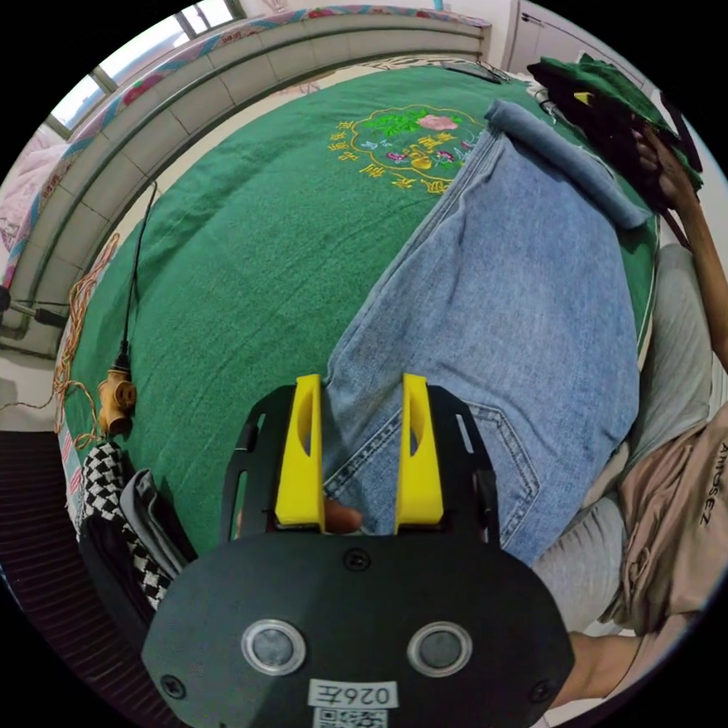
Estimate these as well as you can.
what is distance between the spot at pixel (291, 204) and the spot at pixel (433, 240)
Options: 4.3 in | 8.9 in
8.9 in
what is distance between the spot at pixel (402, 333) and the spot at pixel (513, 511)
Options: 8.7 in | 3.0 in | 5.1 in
8.7 in
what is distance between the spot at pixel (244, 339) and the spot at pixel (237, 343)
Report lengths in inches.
0.5 in
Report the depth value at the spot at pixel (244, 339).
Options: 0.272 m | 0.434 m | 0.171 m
0.272 m
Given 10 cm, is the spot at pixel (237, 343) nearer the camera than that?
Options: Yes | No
No
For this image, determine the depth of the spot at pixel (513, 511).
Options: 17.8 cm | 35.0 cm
17.8 cm
